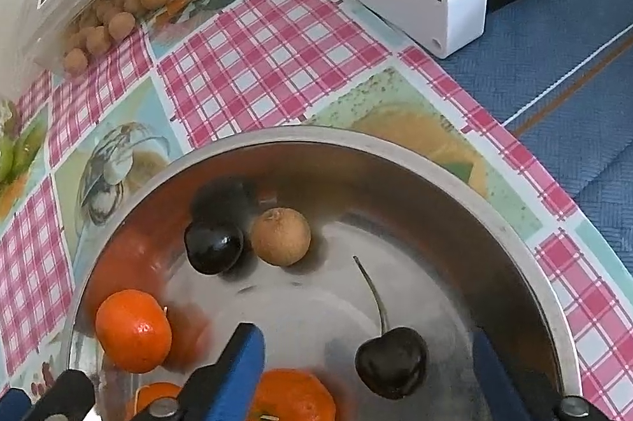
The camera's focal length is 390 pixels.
What depth does the camera see the small brown fruit @ (280, 233) at, in cm?

15.4 cm

Give me the width of the small brown fruit @ (280, 233), please. [cm]

2.5 cm

